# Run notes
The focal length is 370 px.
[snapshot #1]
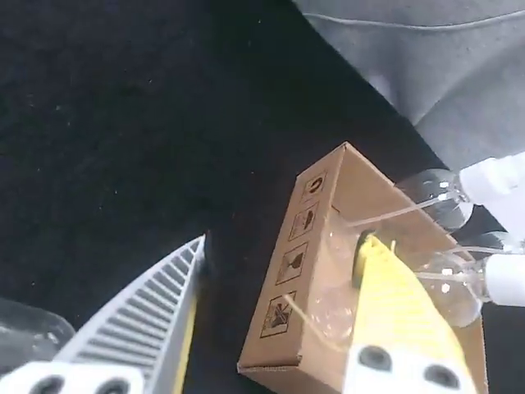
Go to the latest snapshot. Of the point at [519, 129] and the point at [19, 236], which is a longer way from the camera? The point at [519, 129].
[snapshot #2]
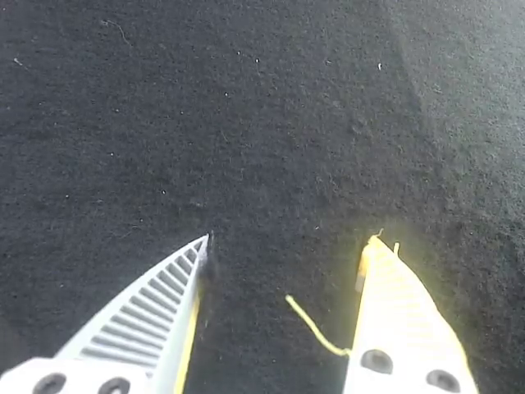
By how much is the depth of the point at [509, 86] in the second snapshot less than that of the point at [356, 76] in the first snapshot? 104 mm.
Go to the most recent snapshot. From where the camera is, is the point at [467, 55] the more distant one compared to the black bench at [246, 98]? Yes.
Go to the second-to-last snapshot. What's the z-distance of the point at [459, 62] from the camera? 365 mm.
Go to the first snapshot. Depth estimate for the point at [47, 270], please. 166 mm.
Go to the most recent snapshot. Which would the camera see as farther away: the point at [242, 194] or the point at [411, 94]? The point at [411, 94].
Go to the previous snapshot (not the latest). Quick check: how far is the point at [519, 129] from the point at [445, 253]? 318 mm.
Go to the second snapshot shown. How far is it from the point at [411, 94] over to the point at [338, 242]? 141 mm.
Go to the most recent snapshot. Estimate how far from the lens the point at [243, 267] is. 186 mm.
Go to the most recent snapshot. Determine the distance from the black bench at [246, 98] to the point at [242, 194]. 67 mm.
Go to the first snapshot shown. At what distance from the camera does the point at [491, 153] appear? 454 mm.
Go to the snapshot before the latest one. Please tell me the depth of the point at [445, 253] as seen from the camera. 193 mm.
